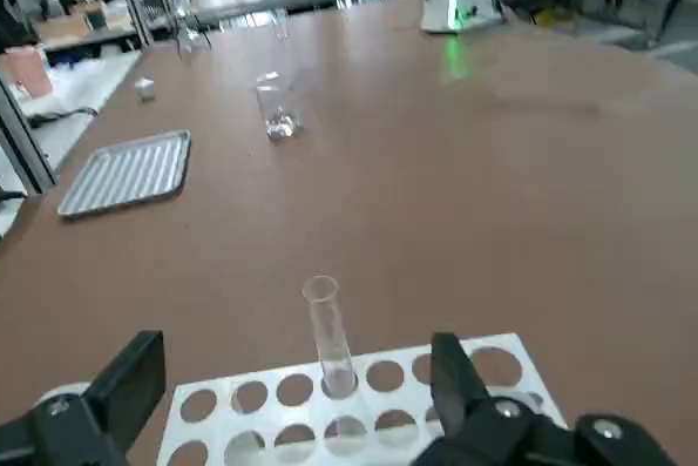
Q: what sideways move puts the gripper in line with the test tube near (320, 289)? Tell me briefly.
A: 4 millimetres to the right, more or less.
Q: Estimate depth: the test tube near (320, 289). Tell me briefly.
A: 262 millimetres or so.
